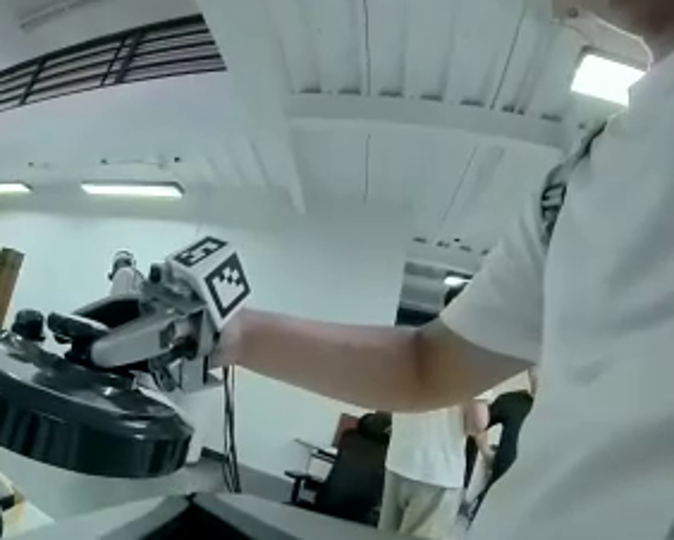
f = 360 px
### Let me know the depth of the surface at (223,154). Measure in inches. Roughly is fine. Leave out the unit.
121

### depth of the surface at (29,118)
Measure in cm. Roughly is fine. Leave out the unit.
261

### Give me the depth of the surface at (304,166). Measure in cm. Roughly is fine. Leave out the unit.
306

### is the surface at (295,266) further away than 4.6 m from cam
no

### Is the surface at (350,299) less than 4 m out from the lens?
yes

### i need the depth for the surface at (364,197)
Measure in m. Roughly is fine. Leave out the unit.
3.48

